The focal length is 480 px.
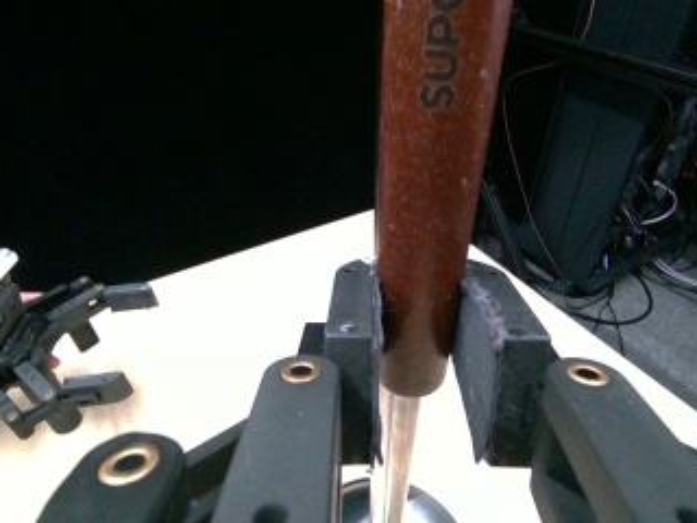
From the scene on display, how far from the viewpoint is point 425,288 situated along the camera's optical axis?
0.087 metres

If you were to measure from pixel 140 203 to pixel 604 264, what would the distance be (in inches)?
51.44

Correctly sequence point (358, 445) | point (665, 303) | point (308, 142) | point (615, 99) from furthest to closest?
point (665, 303) → point (615, 99) → point (308, 142) → point (358, 445)

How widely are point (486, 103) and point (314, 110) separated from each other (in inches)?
39.49

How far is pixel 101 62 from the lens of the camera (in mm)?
778

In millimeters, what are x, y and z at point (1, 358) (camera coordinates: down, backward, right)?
(69, -345, -246)

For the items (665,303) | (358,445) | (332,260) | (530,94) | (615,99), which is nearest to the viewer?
(358,445)

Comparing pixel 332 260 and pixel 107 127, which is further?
pixel 107 127

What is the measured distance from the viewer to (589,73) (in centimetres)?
117.7

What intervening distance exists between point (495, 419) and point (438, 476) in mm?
345

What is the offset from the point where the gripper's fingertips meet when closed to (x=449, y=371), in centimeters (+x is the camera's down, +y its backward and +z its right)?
(10.1, -34.9, 8.6)

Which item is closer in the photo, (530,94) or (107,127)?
(107,127)

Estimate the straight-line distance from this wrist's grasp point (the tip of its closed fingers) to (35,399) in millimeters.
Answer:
329

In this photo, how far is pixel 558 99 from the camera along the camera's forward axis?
50.34 inches

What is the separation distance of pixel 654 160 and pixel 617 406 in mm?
1583

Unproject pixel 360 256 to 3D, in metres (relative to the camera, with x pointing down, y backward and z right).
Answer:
(-0.007, -0.620, 0.016)

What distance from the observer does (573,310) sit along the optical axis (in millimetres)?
1476

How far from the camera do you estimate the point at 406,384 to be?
105 millimetres

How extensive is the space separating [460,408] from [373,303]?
1.258ft

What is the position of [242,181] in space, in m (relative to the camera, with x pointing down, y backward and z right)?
(-0.170, -1.024, -0.224)

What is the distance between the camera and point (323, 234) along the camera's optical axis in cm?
66.2

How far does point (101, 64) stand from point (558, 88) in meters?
1.102

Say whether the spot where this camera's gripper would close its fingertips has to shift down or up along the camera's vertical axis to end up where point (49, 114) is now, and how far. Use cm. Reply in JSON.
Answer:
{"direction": "up", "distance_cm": 24.3}

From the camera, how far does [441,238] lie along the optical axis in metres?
0.081

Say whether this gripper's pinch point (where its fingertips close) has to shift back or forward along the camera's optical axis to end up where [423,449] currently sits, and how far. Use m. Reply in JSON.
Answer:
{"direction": "forward", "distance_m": 0.289}

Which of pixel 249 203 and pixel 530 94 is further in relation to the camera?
pixel 530 94

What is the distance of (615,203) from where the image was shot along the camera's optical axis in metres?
1.255
